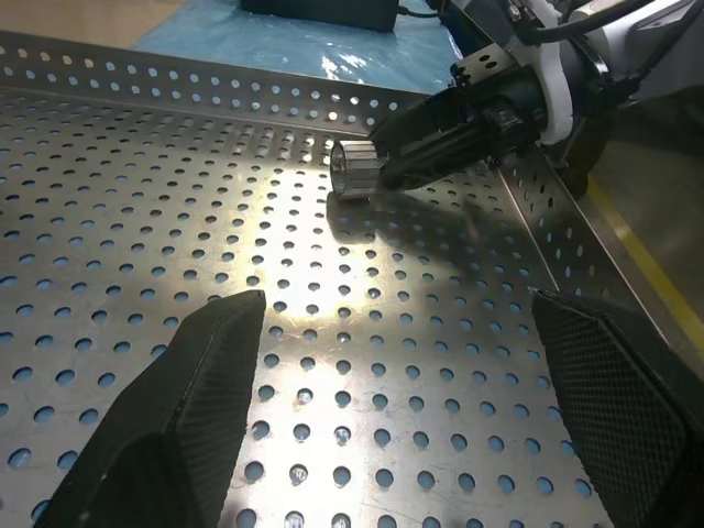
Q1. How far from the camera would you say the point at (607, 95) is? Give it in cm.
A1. 23.6 centimeters

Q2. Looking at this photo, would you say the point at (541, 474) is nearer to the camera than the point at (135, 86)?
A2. yep

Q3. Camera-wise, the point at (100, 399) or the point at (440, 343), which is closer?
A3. the point at (100, 399)

